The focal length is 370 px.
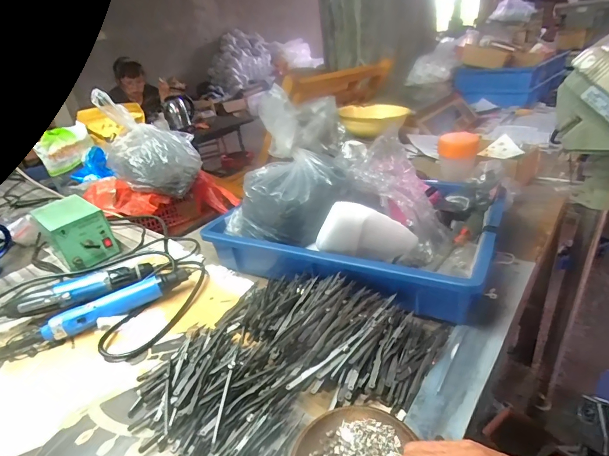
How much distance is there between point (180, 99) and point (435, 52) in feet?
4.67

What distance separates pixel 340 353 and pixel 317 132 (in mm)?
581

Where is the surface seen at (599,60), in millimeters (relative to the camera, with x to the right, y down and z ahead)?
(366, -208, 455)

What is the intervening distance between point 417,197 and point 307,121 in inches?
16.17

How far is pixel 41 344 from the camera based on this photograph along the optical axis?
0.51 m

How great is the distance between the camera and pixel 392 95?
1276mm

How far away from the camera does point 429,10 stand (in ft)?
3.89

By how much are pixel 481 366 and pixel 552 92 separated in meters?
1.39

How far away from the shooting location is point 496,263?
0.53m

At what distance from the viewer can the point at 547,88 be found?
1329 mm

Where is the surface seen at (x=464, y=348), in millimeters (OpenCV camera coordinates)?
(181, 136, 415)

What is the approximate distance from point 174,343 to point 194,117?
1958 millimetres

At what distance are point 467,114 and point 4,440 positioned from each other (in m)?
1.35

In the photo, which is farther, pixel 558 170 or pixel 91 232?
pixel 558 170

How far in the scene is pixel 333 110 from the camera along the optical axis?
0.86 meters

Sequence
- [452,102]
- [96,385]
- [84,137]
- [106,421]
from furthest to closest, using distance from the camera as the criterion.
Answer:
1. [452,102]
2. [84,137]
3. [96,385]
4. [106,421]

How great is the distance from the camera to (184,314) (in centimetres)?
53.6

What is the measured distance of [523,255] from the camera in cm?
55.8

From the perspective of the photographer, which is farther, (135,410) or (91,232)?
(91,232)

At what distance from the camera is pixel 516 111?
1.16 meters

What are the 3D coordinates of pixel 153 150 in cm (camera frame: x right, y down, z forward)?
(-36.5, -18.7, 89.0)

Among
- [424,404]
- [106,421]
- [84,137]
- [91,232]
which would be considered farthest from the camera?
[84,137]

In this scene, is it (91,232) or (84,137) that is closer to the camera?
(91,232)
